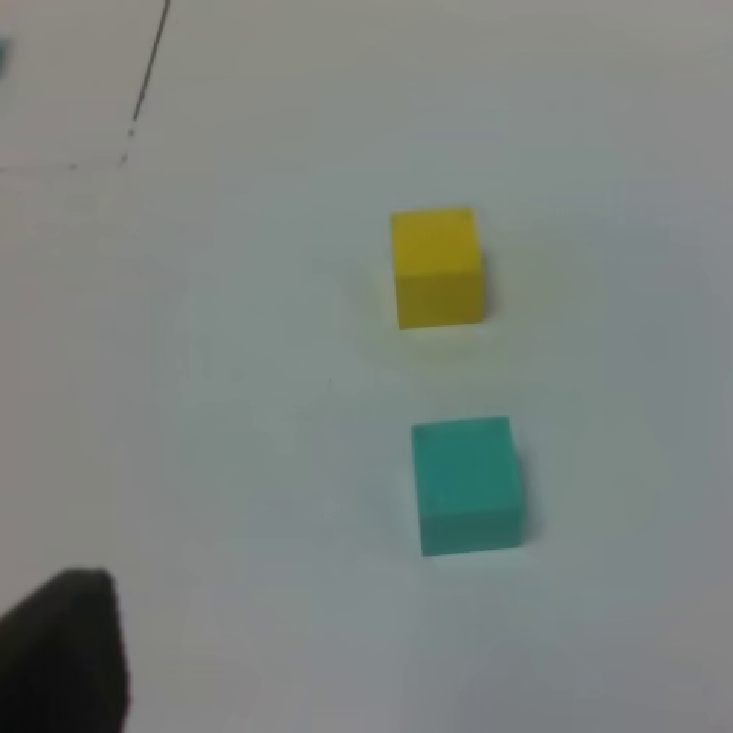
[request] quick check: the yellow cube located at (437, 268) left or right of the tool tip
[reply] From the hand's current position, the yellow cube located at (437, 268) is to the right.
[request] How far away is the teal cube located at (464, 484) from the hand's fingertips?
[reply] From the end effector fingertips to the teal cube located at (464, 484) it is 0.229 m.
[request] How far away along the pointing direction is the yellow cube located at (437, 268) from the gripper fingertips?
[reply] The gripper's remaining advance to be level with the yellow cube located at (437, 268) is 0.295 m.
